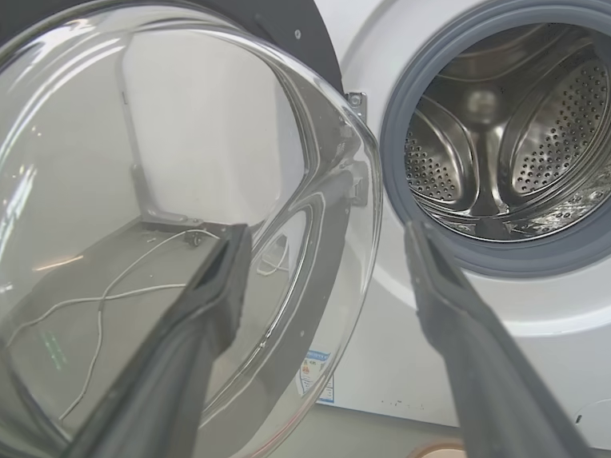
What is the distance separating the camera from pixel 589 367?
20.39 inches

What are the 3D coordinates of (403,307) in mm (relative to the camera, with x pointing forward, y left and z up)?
(554, -138, -111)

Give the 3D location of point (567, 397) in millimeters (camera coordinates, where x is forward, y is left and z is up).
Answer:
(550, -381, -248)

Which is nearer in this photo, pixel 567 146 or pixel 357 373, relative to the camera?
pixel 357 373

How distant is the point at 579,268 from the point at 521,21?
12.29 inches

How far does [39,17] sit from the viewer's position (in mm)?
183

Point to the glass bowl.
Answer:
[132, 213]

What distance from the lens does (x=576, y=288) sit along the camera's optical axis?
1.613ft

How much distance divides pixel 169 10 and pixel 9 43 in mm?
85

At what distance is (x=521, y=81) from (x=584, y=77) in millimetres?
112

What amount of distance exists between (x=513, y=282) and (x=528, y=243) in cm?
5.8

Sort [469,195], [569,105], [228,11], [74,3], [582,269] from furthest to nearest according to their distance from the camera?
1. [469,195]
2. [569,105]
3. [582,269]
4. [228,11]
5. [74,3]

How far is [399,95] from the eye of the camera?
449 millimetres

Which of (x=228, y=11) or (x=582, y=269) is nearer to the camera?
(x=228, y=11)

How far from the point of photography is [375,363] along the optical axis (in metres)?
0.623

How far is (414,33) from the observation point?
1.368ft

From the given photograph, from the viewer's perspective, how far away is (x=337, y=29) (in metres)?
0.422

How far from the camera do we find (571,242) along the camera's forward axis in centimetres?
48.4
